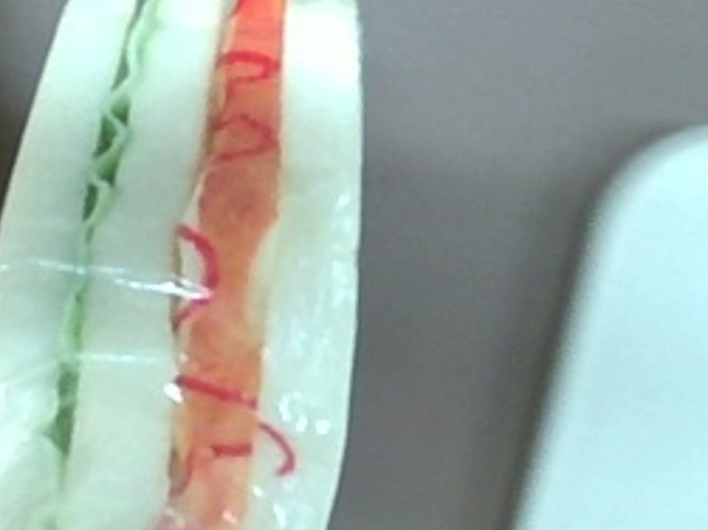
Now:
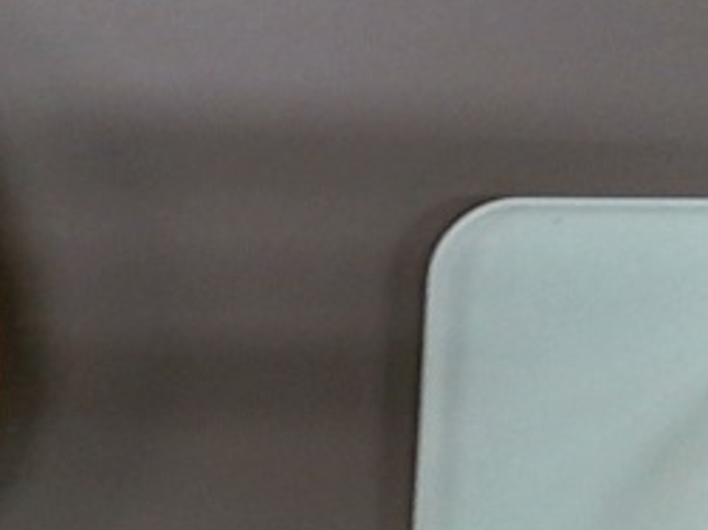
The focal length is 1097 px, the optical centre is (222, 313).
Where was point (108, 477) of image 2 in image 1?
hidden
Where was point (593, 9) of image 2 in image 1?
out of view
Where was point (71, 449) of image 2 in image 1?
hidden
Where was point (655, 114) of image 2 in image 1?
out of view
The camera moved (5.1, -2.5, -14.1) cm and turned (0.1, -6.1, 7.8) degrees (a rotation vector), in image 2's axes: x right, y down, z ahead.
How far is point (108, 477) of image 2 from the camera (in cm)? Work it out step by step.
Same point in image 1: hidden, so can't triangulate
Depth by eye ~ 47.4 cm
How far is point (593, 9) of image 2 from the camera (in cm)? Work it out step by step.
Same point in image 1: out of view, so can't triangulate
Depth by eye ~ 41.1 cm
